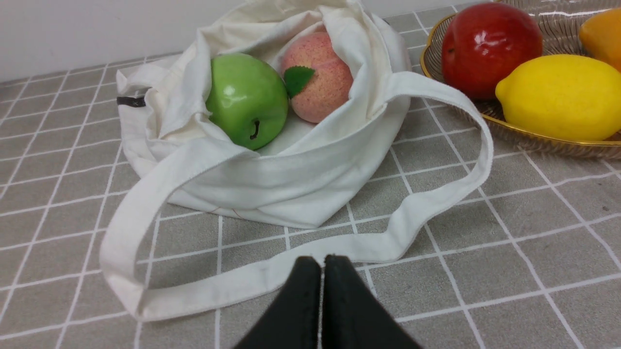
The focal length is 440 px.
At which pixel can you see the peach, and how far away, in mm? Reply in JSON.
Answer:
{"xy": [320, 80], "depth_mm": 353}

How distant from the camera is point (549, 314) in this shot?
9.63 inches

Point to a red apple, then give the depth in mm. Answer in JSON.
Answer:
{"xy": [489, 46], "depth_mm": 346}

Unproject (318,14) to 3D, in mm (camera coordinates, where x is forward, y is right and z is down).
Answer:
(365, 5, -138)

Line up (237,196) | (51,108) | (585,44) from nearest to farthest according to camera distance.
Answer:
(237,196)
(585,44)
(51,108)

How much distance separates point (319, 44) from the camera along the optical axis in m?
0.355

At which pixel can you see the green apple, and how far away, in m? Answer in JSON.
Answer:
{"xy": [245, 97], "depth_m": 0.332}

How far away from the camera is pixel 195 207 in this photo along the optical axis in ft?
1.081

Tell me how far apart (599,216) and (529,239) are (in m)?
0.055

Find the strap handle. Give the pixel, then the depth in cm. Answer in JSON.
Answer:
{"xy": [426, 213], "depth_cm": 28.0}

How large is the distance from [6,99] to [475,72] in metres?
0.507

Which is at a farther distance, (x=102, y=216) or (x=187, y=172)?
(x=102, y=216)

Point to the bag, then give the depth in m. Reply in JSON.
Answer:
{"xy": [291, 179], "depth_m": 0.296}

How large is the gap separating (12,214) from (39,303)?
107 millimetres

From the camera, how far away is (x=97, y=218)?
0.342 meters

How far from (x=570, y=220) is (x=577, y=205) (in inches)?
0.65

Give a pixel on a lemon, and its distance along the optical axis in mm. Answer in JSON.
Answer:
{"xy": [563, 95], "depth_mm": 310}

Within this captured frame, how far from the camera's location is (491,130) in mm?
352

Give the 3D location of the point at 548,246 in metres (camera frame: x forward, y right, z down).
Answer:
(0.278, 0.149, 0.042)

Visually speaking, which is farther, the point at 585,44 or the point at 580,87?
the point at 585,44

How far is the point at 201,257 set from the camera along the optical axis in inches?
11.84

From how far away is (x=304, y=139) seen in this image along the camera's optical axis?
11.06 inches

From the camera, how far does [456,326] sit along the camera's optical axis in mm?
245
